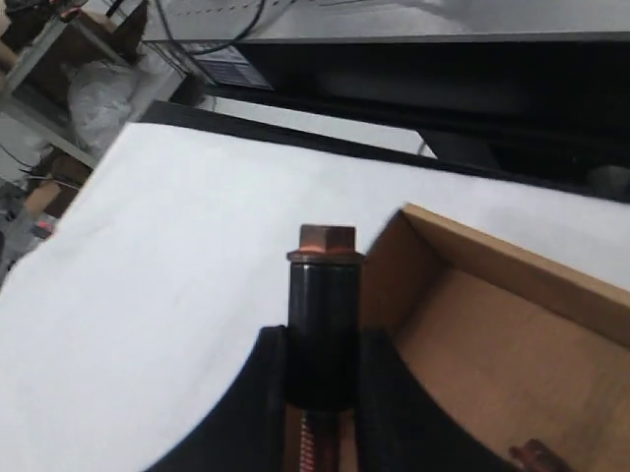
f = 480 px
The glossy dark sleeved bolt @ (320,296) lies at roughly 11.2 cm from the camera.
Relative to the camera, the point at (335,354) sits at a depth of 11.2 cm.
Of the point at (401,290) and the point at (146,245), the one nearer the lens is the point at (401,290).
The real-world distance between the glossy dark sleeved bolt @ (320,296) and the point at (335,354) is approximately 1.4 cm.
